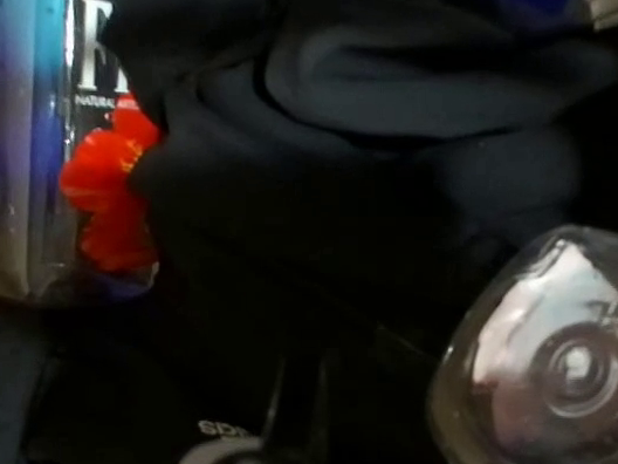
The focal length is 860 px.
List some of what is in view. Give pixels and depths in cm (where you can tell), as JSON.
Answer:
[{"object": "red flower", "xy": [105, 174], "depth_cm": 30.3}, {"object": "clear bottle", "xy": [583, 372]}]

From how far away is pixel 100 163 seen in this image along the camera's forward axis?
30.2 cm

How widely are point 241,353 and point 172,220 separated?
4.7cm

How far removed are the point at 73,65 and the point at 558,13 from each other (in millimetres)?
170

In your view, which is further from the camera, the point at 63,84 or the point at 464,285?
the point at 63,84

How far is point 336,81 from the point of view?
225 mm

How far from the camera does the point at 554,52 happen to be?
0.215 m

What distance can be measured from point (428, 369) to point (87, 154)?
0.136m

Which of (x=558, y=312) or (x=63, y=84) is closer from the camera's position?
(x=558, y=312)

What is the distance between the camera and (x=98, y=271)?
12.29 inches

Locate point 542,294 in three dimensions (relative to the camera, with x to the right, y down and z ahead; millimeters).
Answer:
(50, 13, 179)

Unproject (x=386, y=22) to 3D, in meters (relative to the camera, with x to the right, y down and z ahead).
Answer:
(0.020, -0.052, 0.219)

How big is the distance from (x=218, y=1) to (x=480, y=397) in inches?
5.53

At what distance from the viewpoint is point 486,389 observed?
18.3 cm

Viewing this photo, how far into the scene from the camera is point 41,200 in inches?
11.93

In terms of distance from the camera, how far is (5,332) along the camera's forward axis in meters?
0.312

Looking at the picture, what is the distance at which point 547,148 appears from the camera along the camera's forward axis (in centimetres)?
21.8

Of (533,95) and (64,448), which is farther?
(64,448)
